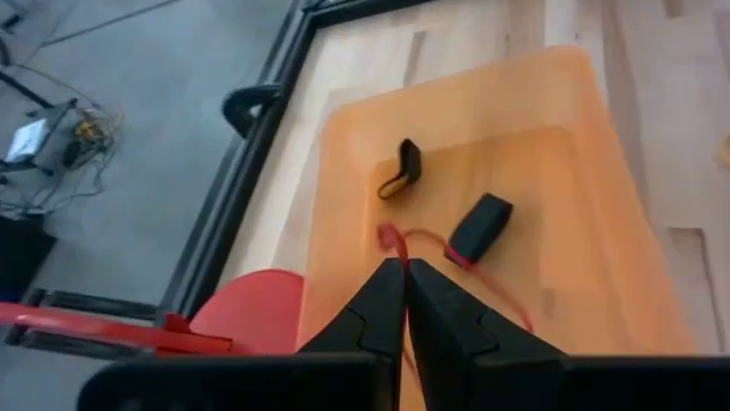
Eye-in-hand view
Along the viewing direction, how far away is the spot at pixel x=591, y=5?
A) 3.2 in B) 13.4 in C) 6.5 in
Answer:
B
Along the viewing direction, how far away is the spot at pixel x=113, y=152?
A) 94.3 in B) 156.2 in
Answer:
A
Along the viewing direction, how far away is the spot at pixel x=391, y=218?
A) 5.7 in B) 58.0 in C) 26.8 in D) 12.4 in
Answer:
D
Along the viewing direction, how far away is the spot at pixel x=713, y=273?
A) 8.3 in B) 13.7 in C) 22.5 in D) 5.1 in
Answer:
A
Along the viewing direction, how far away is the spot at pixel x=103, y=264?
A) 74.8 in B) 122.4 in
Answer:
A
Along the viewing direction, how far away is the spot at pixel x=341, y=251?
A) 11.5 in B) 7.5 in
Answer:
A
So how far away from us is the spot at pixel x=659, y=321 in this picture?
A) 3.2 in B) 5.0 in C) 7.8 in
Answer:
C
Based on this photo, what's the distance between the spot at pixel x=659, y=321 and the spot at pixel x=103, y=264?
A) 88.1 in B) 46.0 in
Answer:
A
